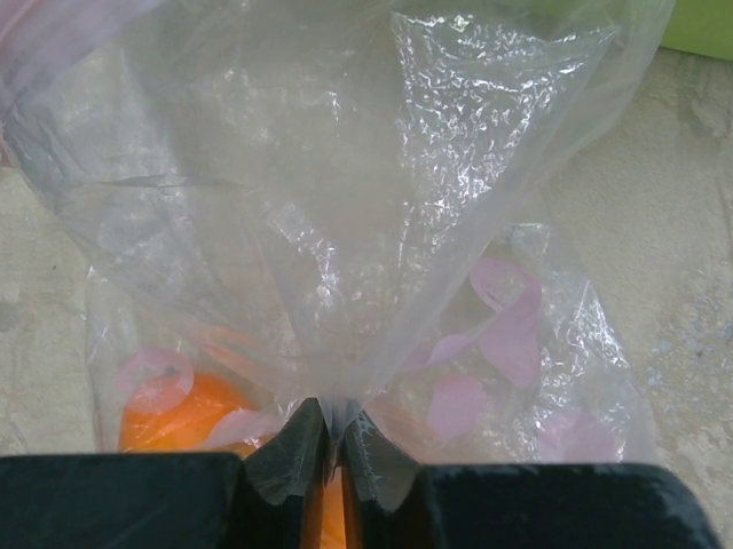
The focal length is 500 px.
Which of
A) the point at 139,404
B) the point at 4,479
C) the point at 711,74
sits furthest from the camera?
the point at 711,74

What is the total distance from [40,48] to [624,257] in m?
0.28

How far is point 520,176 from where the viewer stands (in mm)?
230

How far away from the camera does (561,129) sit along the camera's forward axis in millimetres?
232

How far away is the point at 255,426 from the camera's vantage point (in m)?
0.17

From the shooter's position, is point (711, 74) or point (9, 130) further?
point (711, 74)

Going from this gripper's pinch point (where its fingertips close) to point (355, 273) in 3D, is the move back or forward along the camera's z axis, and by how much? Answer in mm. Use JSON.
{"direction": "forward", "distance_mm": 77}

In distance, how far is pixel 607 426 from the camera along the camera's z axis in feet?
0.75

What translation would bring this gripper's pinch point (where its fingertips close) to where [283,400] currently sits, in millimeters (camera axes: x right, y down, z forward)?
(-26, 18, 70)

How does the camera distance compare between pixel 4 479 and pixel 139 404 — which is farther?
pixel 139 404

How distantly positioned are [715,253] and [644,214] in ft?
0.13

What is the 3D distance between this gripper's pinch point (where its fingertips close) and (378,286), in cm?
8.5

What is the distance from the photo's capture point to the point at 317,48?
223 millimetres

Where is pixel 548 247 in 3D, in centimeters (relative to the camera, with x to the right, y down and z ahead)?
(8.2, -1.2, 23.2)

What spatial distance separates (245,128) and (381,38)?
2.89 inches

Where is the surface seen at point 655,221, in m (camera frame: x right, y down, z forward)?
(0.134, -0.025, 0.237)

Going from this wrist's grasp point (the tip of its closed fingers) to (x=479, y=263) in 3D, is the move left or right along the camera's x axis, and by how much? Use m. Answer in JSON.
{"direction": "right", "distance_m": 0.061}

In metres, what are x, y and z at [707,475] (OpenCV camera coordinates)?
(0.158, 0.094, 0.237)

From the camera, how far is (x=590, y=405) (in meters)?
0.23

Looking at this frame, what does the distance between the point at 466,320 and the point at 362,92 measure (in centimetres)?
11.3

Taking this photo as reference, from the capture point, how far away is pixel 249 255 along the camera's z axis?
8.65 inches

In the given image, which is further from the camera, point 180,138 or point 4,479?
point 180,138

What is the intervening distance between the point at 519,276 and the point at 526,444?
0.07 metres

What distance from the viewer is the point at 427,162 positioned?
22.4 cm

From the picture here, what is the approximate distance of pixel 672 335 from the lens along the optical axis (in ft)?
0.78

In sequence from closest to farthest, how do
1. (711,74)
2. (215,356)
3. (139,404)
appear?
1. (139,404)
2. (215,356)
3. (711,74)
